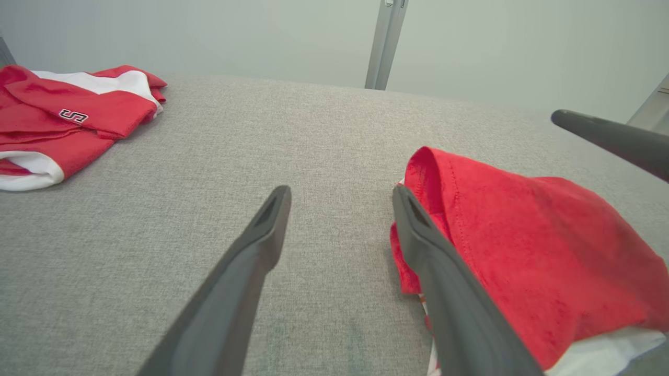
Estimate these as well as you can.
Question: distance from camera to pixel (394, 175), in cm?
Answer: Around 24.8 cm.

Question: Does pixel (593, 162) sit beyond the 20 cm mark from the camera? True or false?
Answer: True.

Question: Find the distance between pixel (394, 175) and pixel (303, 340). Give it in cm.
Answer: Around 16.1 cm.

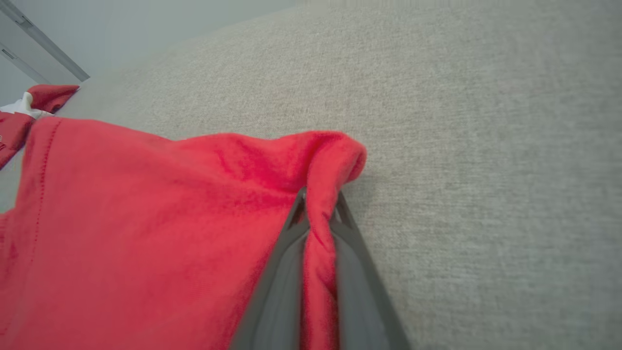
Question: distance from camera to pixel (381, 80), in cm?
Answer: Around 14.7 cm.

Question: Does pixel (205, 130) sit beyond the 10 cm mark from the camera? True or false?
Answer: True.

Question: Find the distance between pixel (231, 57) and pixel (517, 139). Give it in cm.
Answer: Around 23.8 cm.

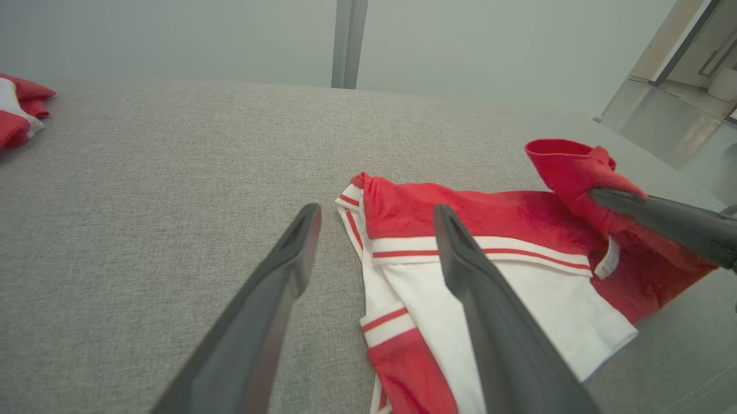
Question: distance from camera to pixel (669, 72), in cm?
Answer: Around 282.0 cm.

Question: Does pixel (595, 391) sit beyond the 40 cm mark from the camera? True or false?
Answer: False.

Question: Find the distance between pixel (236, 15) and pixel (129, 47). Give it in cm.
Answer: Around 22.5 cm.

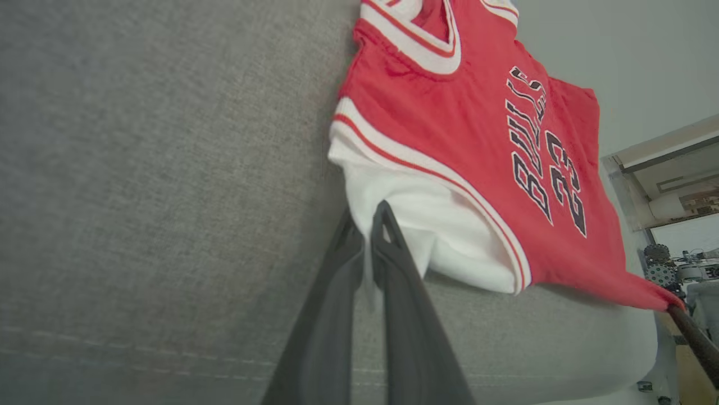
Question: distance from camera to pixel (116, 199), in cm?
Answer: Around 7.2 cm.

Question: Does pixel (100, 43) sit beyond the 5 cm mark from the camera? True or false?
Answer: True.

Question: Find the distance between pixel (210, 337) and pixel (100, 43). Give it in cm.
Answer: Around 9.3 cm.

